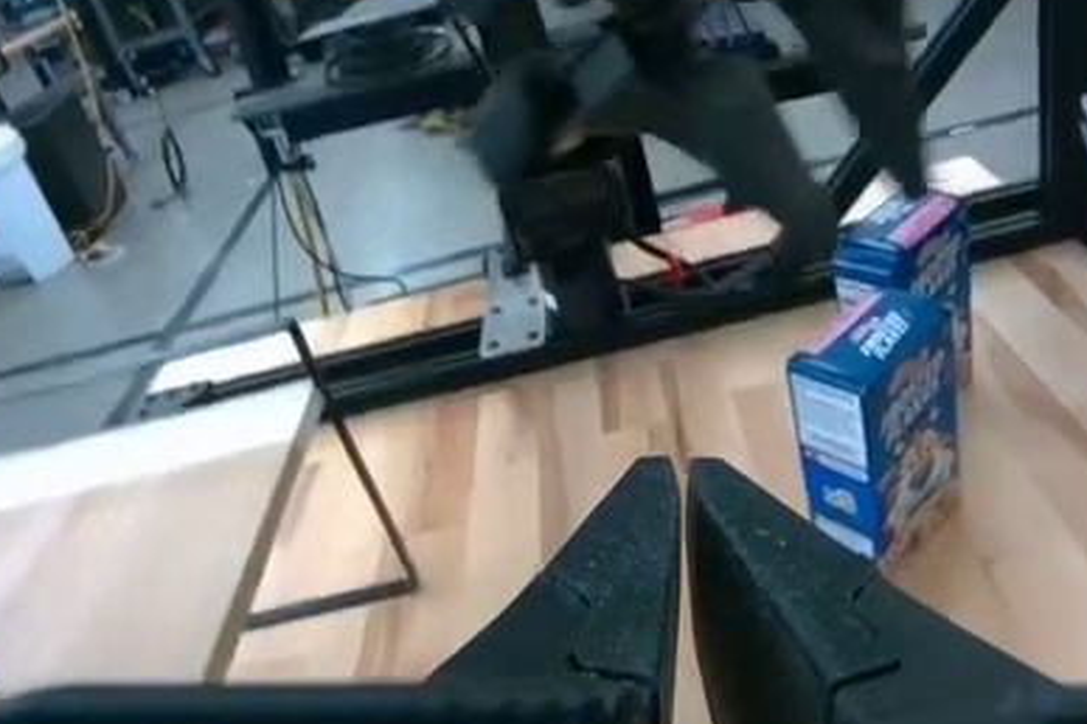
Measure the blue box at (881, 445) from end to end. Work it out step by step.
Actual size ≈ 12.9 cm
Endpoints: (863, 304), (897, 565)
Size in the image = √((897 − 863)² + (565 − 304)²) = 263 px
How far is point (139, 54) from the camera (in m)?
5.194
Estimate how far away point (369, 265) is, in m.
3.037
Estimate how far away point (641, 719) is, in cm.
3.9
